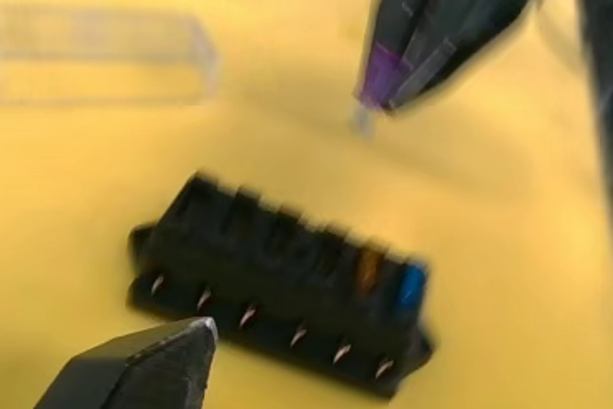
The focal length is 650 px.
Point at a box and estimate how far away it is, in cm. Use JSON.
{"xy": [280, 286], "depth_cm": 20.0}
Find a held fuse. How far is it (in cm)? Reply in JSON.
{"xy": [381, 78], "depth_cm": 14.1}
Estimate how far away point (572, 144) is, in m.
0.380
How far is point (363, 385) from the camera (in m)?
0.209
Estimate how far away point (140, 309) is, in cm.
20.7
